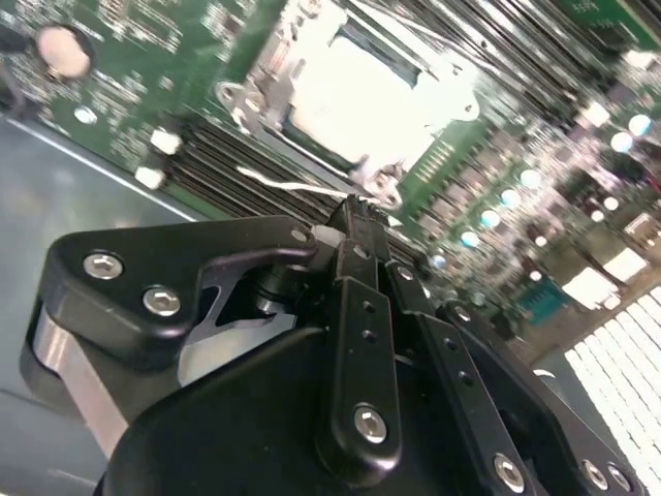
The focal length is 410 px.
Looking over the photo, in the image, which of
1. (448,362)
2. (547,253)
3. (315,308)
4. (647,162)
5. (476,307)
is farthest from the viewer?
(476,307)

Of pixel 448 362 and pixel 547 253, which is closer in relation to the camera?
pixel 448 362

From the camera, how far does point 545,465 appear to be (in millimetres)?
82

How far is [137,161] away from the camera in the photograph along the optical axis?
0.670 ft

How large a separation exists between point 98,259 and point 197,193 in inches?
5.65

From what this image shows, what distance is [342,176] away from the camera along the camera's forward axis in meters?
0.20

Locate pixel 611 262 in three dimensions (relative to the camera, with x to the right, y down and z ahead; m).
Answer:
(0.136, 0.008, 0.195)

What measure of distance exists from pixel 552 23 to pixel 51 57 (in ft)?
0.69

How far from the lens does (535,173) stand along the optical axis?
0.631ft

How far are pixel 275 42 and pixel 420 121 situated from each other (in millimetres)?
71

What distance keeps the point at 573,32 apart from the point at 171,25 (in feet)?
0.55

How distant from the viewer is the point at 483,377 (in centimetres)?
10.1

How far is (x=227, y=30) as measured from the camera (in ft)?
0.56

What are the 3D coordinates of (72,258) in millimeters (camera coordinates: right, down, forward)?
(-43, 2, 68)

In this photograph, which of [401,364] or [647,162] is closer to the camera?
[401,364]

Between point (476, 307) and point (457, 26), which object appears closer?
point (457, 26)

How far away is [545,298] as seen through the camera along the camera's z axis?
230 mm

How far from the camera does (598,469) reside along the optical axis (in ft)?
0.26

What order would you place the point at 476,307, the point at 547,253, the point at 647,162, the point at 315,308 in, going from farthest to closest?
the point at 476,307 > the point at 547,253 > the point at 647,162 > the point at 315,308

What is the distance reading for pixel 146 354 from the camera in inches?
2.62

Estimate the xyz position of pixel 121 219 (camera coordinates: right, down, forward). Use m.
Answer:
(-0.103, -0.013, 0.204)

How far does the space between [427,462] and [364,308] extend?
3.4 centimetres

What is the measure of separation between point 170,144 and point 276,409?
5.88 inches
